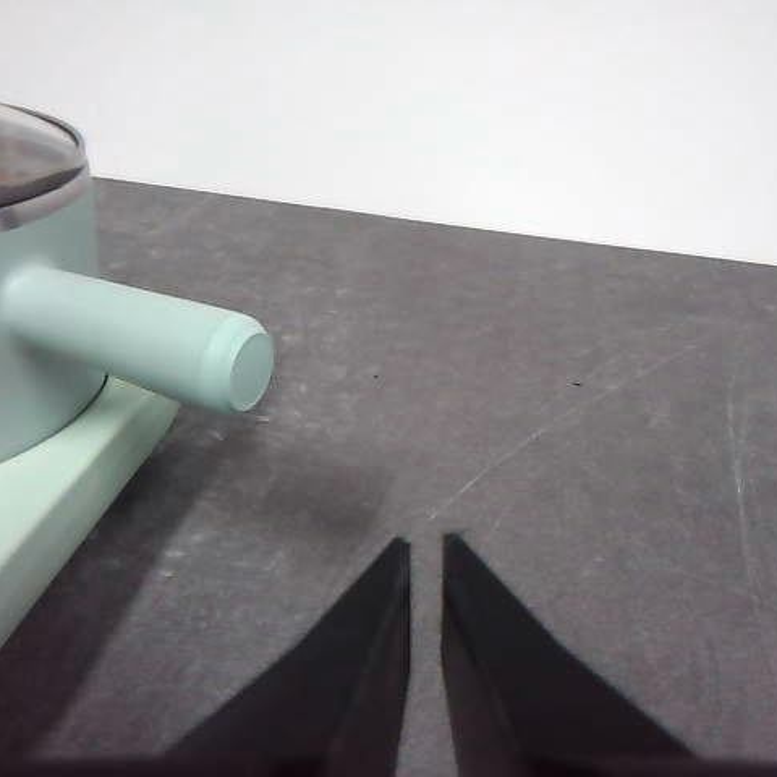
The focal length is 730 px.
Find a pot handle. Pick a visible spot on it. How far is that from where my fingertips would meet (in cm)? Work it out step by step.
Where the fingertips would meet: at (429, 561), depth: about 12.3 cm
Pot handle: at (138, 335), depth: about 21.6 cm
Forward = object depth - fingertip depth = 21.6 - 12.3 = 9.3 cm
Right of the fingertips: about -8.5 cm
Down from the fingertips: about -4.5 cm
Total distance = sqrt(forward^2 + right^2 + down^2) = sqrt(9.3^2 + (-8.5)^2 + (-4.5)^2) = 13.4 cm
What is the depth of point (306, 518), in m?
0.33
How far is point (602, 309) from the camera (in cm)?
57.6
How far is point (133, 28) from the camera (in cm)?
66.9
